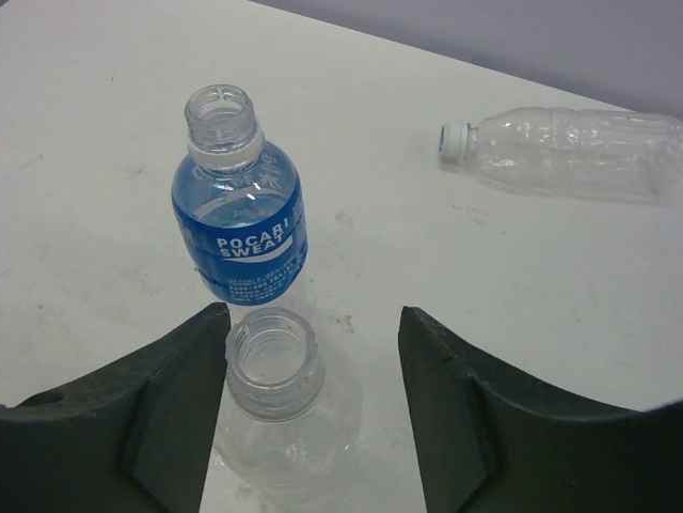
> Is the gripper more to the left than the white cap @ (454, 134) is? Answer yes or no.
Yes
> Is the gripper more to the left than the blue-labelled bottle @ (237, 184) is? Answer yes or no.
No
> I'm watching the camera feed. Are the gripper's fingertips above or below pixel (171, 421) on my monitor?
Above
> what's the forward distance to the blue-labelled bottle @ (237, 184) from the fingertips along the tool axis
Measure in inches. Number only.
2.7
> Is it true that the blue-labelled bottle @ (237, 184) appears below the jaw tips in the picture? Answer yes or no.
No
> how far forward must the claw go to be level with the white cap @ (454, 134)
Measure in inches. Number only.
10.5
